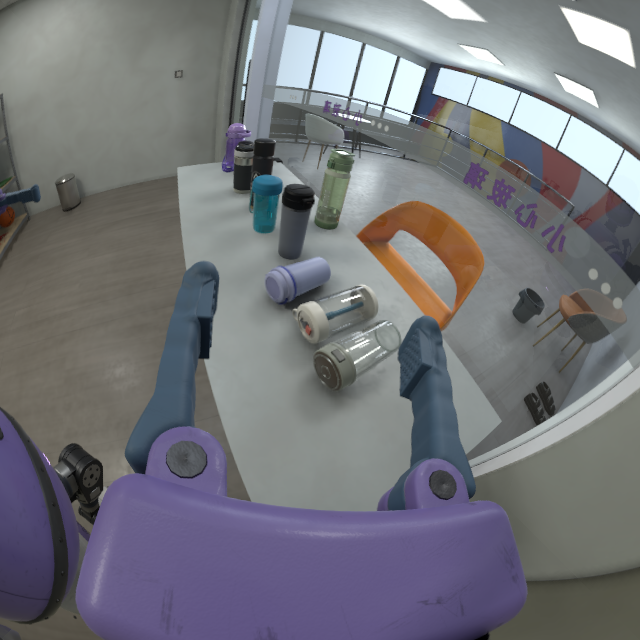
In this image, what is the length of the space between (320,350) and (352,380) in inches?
2.74

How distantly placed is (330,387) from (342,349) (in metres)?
0.07

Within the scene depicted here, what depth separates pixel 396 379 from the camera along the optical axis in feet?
1.62

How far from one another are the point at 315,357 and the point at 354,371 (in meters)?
0.07

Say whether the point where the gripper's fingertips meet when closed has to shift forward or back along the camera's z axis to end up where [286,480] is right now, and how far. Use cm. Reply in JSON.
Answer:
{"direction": "forward", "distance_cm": 20.7}

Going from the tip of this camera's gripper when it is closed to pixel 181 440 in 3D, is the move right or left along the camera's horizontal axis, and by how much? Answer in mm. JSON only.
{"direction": "left", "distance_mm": 29}

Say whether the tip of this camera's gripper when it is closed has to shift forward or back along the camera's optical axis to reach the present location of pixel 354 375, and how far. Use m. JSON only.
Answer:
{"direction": "forward", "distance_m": 0.282}

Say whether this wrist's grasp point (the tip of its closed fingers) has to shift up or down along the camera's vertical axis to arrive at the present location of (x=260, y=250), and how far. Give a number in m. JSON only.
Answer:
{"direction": "up", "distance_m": 0.173}

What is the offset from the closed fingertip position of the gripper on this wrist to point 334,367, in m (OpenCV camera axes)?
(0.024, 0.075, 0.270)

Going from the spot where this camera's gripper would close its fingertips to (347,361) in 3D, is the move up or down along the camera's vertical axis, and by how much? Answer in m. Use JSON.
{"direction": "down", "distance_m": 0.067}

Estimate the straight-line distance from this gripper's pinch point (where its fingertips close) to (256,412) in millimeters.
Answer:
321

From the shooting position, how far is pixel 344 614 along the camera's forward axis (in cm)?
2.3

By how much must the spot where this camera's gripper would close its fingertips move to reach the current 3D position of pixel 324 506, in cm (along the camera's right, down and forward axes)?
(0.8, 26.9, 19.0)

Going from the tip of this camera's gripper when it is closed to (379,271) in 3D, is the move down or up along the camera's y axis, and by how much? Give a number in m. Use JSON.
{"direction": "up", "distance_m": 0.125}

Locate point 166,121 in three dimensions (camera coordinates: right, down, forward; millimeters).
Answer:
(-1655, -2140, 2066)

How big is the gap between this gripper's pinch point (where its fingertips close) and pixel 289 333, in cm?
38.7

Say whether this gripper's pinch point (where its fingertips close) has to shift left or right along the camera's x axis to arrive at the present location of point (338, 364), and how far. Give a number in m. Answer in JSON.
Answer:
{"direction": "right", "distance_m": 0.029}

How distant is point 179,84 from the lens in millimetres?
1810

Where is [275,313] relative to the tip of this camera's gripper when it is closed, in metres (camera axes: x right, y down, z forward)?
(-0.087, -0.009, 0.407)

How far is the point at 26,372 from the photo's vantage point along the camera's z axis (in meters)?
0.88
